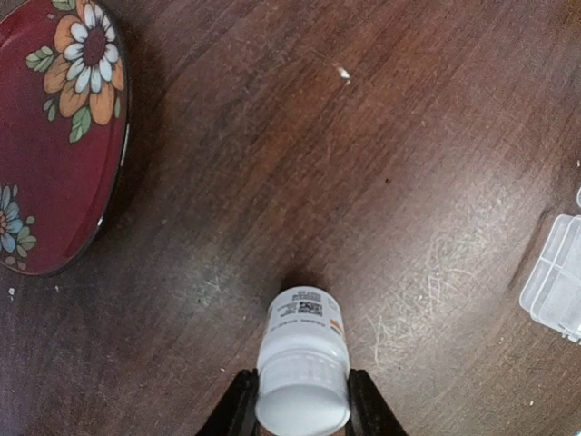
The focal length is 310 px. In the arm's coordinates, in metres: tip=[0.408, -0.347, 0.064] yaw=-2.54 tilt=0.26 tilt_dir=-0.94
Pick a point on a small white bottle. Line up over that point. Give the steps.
Small white bottle: pixel (303, 358)
Spot straight below the gripper: (302, 385)
Offset right in the image: about 0.000 m
Offset up in the image: about 0.014 m
Image right, in the arm's axes = (cos(yaw), sin(yaw)) = (cos(-2.54), sin(-2.54)) = (-0.824, -0.566)
Image up, in the arm's axes = (-sin(yaw), cos(yaw)) = (0.566, -0.824)
Move = offset right * image right + offset up * image up = 0.000 * (-0.824, -0.566) + 0.014 * (0.566, -0.824) = (0.008, -0.012) m
New position = tip + move = (0.408, -0.347) + (0.008, -0.012) = (0.416, -0.359) m
Distance to move = sqrt(0.008^2 + (-0.012)^2) = 0.014 m
Lined up already (within 0.02 m)? 0.014 < 0.02, so yes
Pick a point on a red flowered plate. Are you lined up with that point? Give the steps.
Red flowered plate: pixel (64, 73)
Spot straight below the gripper: (302, 385)
Offset right in the image: about -0.125 m
Offset up in the image: about 0.127 m
Image right, in the arm's axes = (cos(yaw), sin(yaw)) = (cos(-2.54), sin(-2.54)) = (-0.824, -0.566)
Image up, in the arm's axes = (-sin(yaw), cos(yaw)) = (0.566, -0.824)
Move = offset right * image right + offset up * image up = -0.125 * (-0.824, -0.566) + 0.127 * (0.566, -0.824) = (0.175, -0.034) m
New position = tip + move = (0.408, -0.347) + (0.175, -0.034) = (0.583, -0.381) m
Distance to move = sqrt(0.175^2 + (-0.034)^2) = 0.178 m
Lined up (within 0.02 m)? 0.178 >= 0.02, so no
